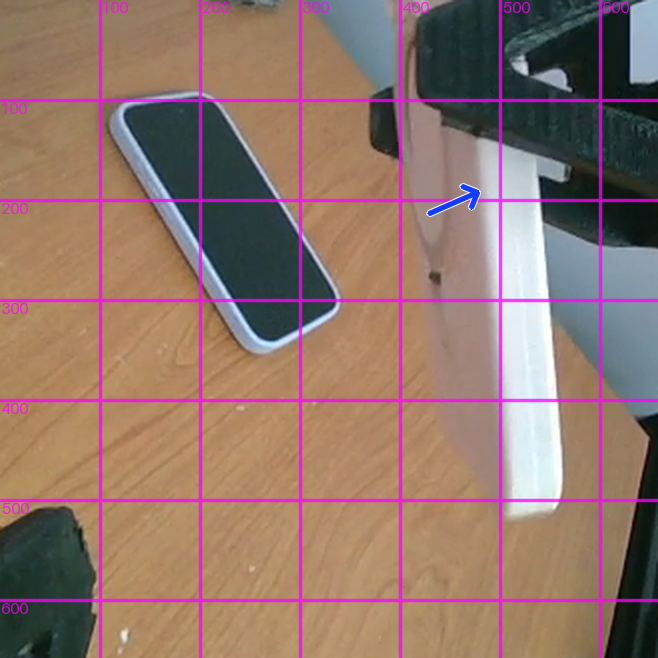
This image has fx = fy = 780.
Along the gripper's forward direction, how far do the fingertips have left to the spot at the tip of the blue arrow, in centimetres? 5.4 cm
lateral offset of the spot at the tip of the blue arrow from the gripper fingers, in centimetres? right: 0.9 cm
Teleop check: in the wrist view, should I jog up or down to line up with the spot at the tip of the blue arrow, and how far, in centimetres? up: 2.8 cm
